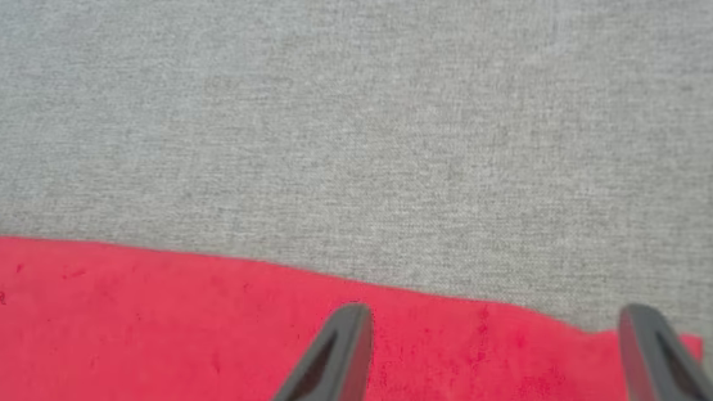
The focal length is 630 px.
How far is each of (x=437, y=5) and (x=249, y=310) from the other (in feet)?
0.441

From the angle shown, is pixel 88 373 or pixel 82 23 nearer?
pixel 88 373

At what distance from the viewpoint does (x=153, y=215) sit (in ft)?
0.848

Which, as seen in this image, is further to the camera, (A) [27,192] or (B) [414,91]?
(A) [27,192]

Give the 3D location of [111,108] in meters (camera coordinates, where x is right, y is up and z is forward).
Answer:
(-0.100, 0.037, 0.295)

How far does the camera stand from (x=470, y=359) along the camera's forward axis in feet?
0.592

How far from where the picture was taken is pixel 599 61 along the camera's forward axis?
0.699 feet

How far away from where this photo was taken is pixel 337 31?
0.266 metres

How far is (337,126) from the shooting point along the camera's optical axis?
243 millimetres

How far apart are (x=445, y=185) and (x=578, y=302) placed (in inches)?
2.41

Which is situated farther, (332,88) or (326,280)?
(332,88)

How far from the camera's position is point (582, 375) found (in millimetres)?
163

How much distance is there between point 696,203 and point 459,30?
111mm

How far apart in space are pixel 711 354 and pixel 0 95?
1.057 feet

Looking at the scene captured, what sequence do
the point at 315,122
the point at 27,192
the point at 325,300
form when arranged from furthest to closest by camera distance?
the point at 27,192, the point at 315,122, the point at 325,300

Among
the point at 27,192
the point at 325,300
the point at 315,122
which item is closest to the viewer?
the point at 325,300

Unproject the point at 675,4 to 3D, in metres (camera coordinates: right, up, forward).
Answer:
(0.110, 0.070, 0.213)

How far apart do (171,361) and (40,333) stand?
0.056 metres

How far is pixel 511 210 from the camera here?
0.200 meters

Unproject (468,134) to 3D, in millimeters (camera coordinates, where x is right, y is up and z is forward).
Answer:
(38, 23, 219)

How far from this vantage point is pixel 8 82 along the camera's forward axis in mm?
333

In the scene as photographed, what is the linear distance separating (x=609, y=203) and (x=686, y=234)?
0.083 feet

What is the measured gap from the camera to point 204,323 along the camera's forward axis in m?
0.222
